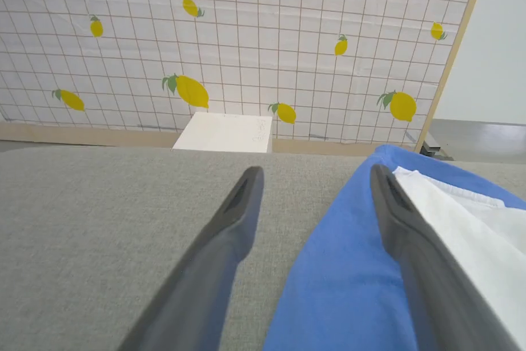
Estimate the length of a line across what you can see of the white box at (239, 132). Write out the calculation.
True span ≈ 22.8 cm
Edges: (183, 130), (271, 134)
Apparent span = sqrt((271 - 183)^2 + (134 - 130)^2) = 88 px
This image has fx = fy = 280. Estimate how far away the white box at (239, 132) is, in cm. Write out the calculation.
Distance from the camera = focal length * true span / apparent span = 280 * 22.8 / 88 = 72.5 cm
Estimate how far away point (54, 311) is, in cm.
15.7
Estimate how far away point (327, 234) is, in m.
0.205
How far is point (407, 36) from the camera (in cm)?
69.1
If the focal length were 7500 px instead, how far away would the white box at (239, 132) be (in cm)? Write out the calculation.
Distance from the camera = focal length * true span / apparent span = 7500 * 22.8 / 88 = 1943.2 cm
